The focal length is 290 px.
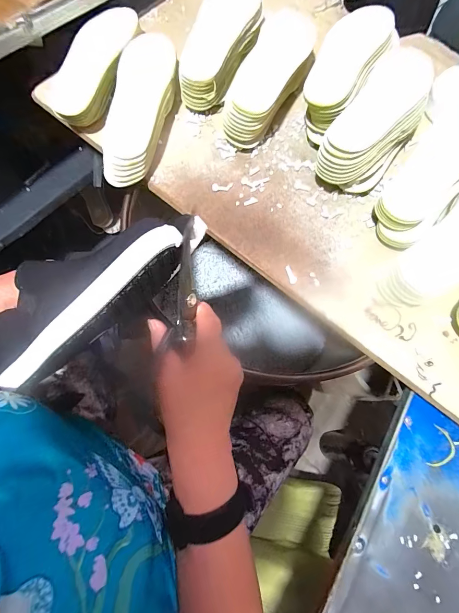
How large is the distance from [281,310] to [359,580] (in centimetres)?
62.6

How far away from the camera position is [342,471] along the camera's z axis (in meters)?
0.906

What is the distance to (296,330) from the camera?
87.2 centimetres

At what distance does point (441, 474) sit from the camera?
0.401 m

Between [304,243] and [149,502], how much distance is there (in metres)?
0.369

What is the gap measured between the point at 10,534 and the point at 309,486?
0.774 m

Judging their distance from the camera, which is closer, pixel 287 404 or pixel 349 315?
pixel 349 315

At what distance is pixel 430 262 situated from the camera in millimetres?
413

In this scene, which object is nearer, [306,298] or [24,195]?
[306,298]

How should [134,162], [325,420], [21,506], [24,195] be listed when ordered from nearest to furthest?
[21,506]
[134,162]
[24,195]
[325,420]

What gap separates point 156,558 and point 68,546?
6.6 cm

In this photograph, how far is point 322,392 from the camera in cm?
100.6

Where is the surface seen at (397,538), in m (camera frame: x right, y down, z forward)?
(0.213, 0.294, 0.373)

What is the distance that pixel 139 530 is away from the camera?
21.9 centimetres

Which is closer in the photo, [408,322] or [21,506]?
[21,506]

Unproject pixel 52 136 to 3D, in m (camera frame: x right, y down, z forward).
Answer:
(-0.449, -0.431, 0.743)

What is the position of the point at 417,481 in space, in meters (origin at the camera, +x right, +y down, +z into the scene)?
(0.253, 0.235, 0.396)

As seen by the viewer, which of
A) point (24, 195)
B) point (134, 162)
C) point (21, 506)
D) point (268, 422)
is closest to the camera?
point (21, 506)

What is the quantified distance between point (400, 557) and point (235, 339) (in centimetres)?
52.1

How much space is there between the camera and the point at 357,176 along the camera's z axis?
43.1cm

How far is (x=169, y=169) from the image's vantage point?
1.551ft

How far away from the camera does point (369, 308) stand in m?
0.412

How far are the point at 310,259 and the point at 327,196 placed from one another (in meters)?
0.111
